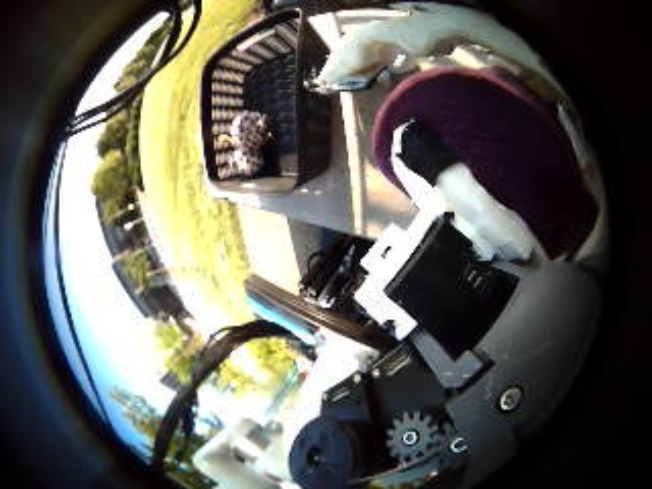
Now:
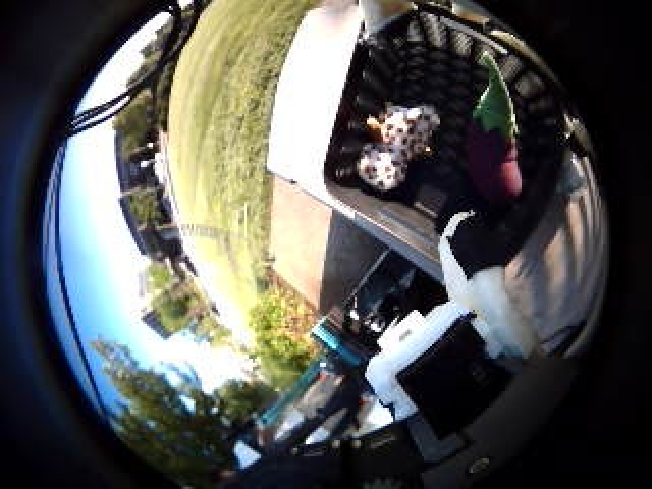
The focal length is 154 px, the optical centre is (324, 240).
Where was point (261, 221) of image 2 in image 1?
[238, 251]
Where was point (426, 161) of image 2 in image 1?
[274, 141]
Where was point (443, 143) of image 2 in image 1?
[278, 123]
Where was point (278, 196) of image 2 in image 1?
[244, 224]
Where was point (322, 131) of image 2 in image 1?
hidden
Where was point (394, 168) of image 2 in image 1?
[244, 156]
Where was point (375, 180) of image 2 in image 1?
[239, 169]
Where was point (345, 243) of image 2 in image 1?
[307, 247]
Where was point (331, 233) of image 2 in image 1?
[294, 243]
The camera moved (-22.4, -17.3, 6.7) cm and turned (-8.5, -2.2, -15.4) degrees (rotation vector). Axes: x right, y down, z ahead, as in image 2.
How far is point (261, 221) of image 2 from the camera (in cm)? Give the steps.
In image 1: (238, 251)
Lens distortion: too large to triangulate
Estimated depth ~ 168.1 cm
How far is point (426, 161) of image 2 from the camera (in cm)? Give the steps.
In image 1: (274, 141)
Lens distortion: too large to triangulate
Estimated depth ~ 23.2 cm
